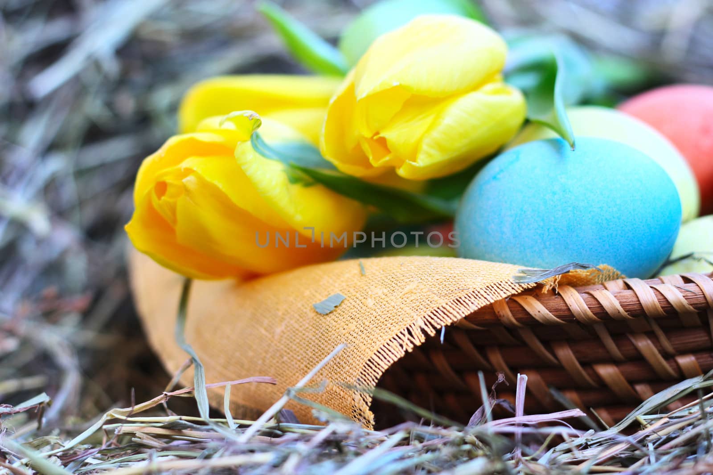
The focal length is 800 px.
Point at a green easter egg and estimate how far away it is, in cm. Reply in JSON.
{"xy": [631, 138], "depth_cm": 21.7}
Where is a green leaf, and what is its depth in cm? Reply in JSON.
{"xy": [350, 185], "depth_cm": 21.7}
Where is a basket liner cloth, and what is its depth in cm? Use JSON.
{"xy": [311, 334], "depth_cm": 19.2}
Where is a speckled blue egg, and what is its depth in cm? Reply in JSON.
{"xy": [570, 208], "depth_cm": 19.3}
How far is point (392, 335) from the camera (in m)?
0.17
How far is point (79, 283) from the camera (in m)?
0.31
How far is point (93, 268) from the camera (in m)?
0.32
